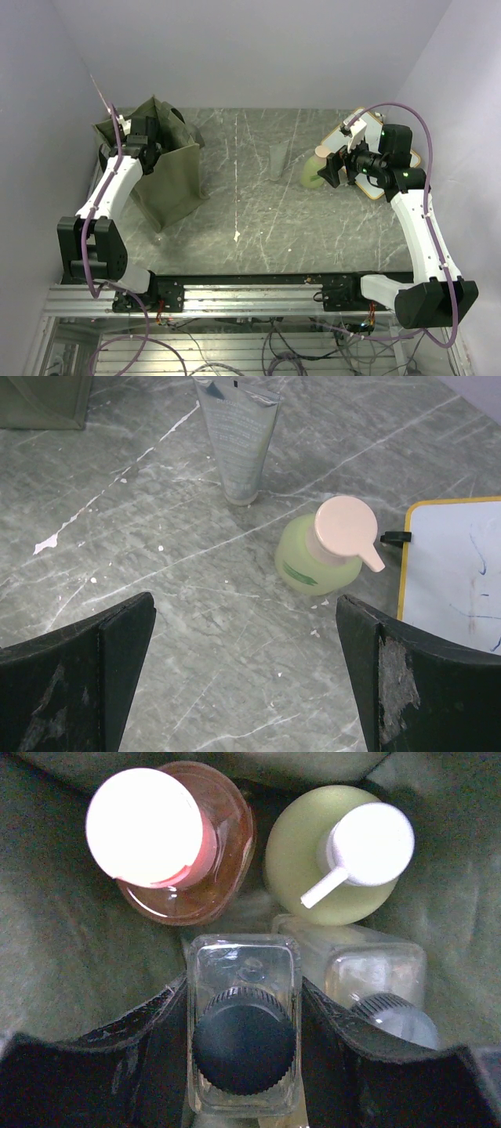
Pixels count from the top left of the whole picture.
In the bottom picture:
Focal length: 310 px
**Checking: how far is the surface at 79,982 from my camera right now in mm? Leave out the unit.**
120

**From where this photo was taken, how far away is the surface at 460,878 in mm? Leave out the unit.**
146

**how far away is the surface at 449,918 from the camera in this shot
I need it in mm. Leave out the unit.**
158

**what is distance of the surface at 196,819 to the camera
I need it in mm. Leave out the unit.**
78

